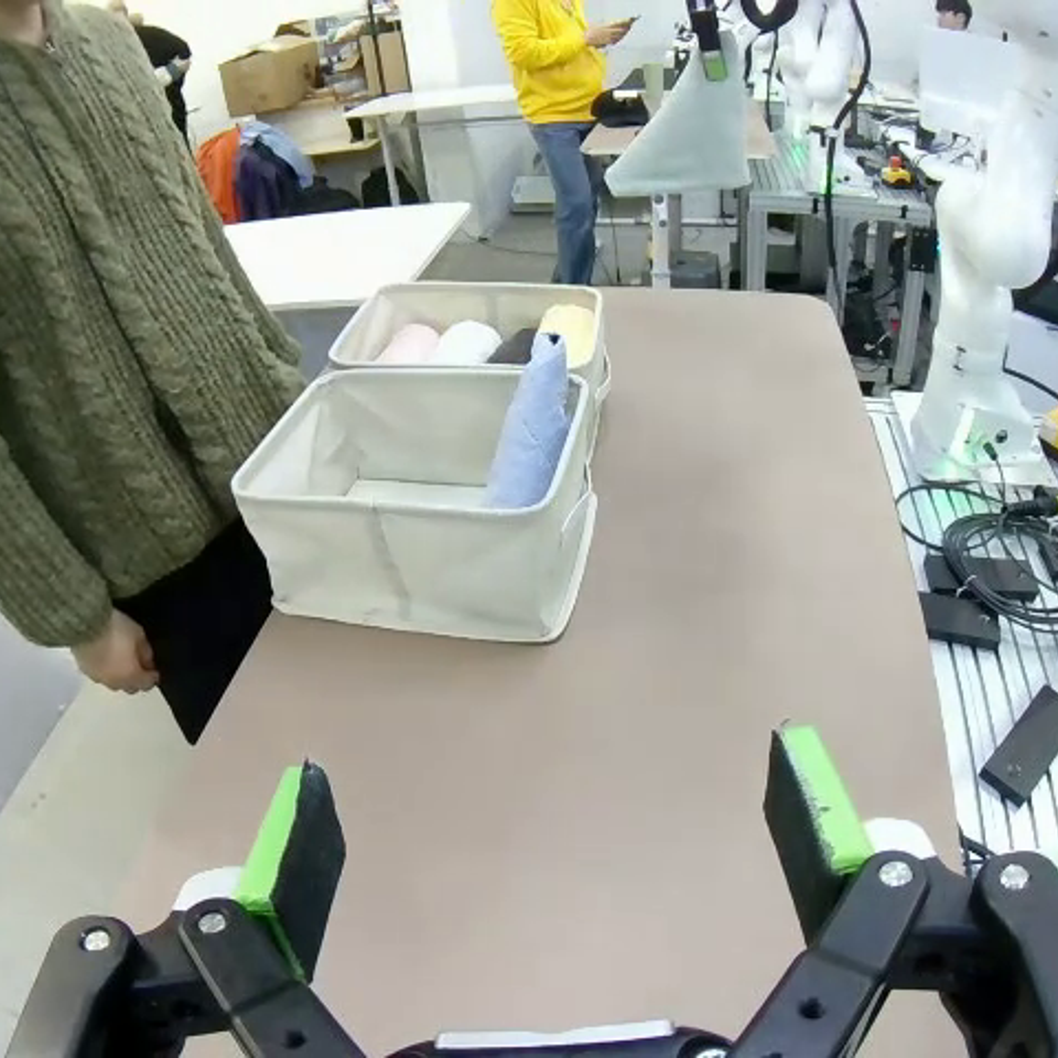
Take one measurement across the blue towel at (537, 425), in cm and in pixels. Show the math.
Physical span ~ 5.3 cm
Opposite edges: (508, 417), (567, 434)
Span in the image = sqrt((567 - 508)**2 + (434 - 417)**2) = 61 px
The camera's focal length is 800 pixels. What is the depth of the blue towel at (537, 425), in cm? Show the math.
Depth = focal length * physical span / span in the image = 800 * 5.3 / 61 = 69.5 cm
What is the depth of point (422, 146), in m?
3.810
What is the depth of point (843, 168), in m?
2.412
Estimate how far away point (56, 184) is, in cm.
55.5
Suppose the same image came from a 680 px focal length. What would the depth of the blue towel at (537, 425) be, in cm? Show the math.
Depth = focal length * physical span / span in the image = 680 * 5.3 / 61 = 59.1 cm
